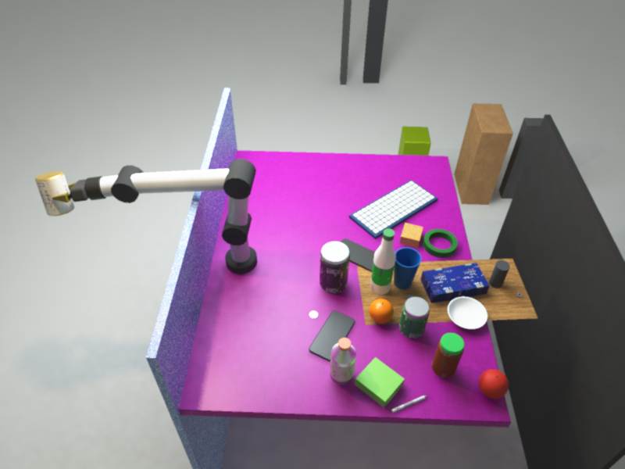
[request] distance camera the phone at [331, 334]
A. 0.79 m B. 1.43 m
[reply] B
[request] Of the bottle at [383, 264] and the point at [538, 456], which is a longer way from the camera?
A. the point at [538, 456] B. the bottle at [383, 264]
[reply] A
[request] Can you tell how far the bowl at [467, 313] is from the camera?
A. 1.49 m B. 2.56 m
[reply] A
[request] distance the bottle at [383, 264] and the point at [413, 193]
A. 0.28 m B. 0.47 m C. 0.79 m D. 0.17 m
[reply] B
